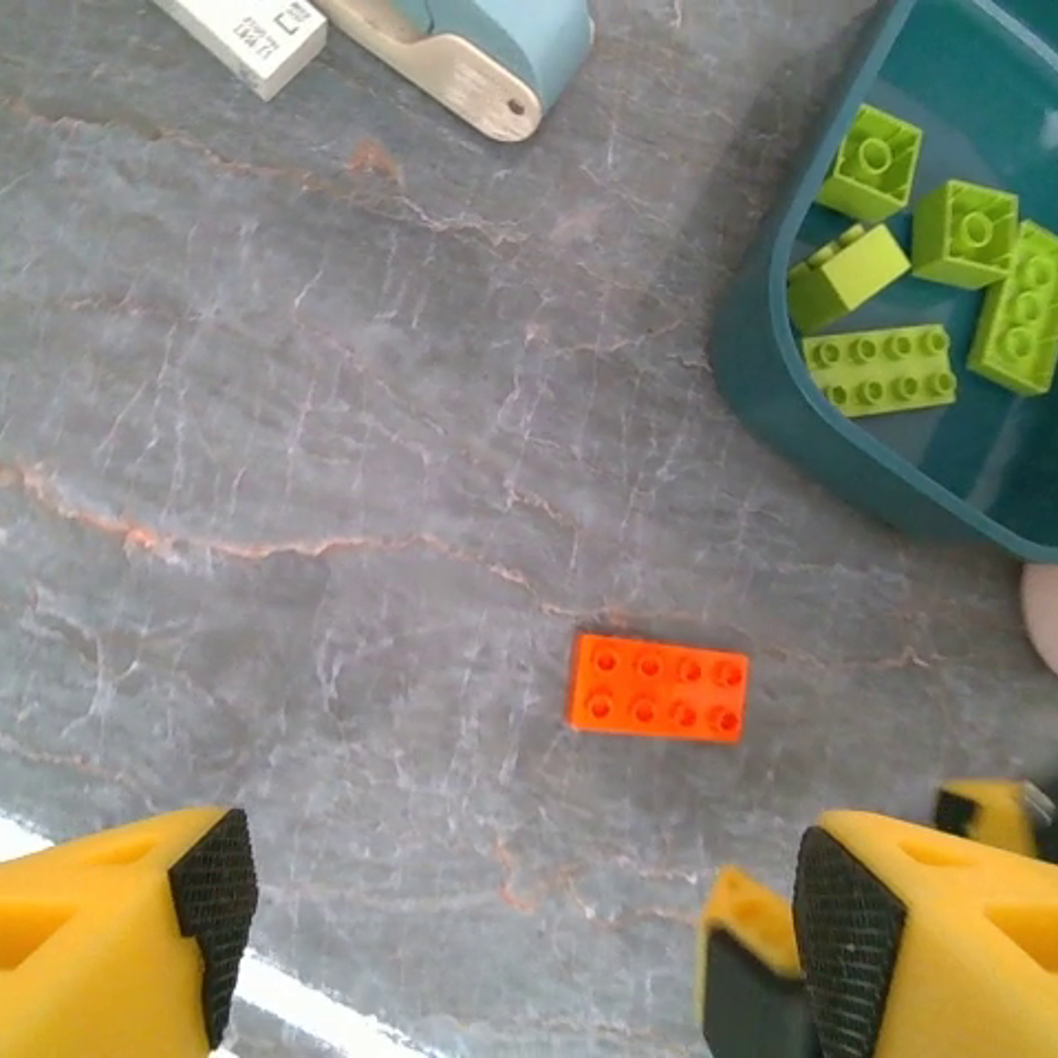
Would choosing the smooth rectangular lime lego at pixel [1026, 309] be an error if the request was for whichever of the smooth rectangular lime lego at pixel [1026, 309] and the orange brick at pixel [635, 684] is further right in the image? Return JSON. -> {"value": "no"}
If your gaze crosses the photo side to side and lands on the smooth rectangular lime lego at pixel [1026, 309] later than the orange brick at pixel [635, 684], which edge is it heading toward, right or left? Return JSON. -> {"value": "right"}
